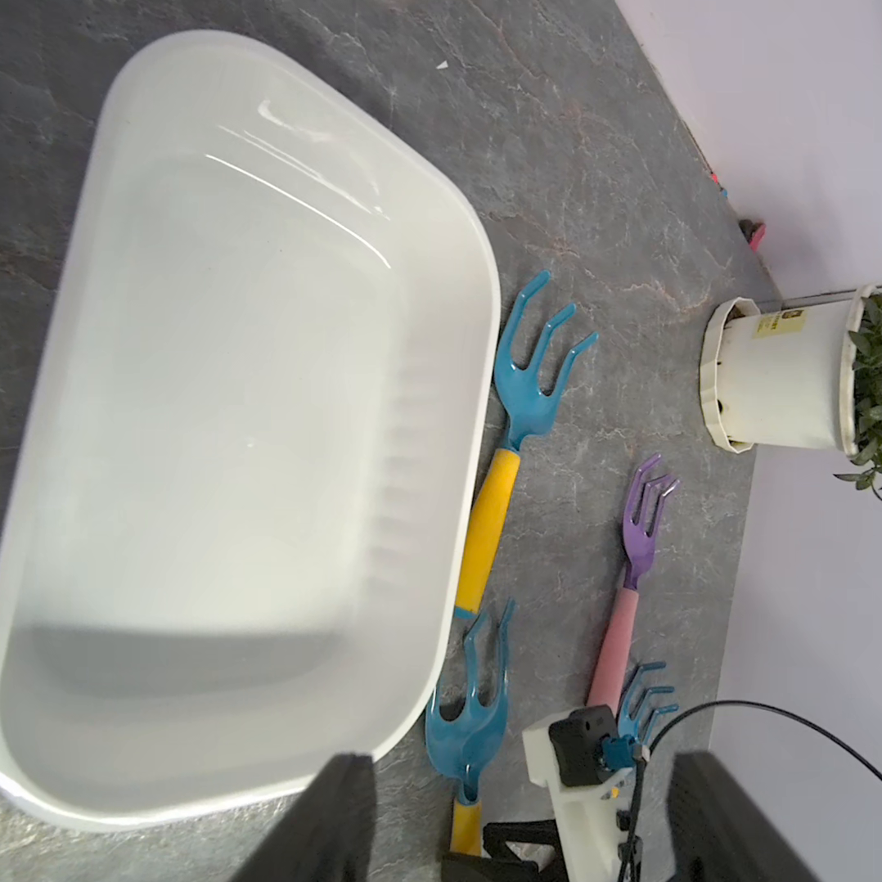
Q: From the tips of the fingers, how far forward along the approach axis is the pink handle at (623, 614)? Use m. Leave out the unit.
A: 0.305
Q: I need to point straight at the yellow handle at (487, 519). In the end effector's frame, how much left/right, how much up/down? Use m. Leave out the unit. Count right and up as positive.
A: [-0.016, -0.092]
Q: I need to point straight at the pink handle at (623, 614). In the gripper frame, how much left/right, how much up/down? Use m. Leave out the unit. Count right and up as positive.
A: [0.095, -0.227]
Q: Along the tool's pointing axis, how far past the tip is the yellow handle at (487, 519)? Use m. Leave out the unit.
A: 0.229
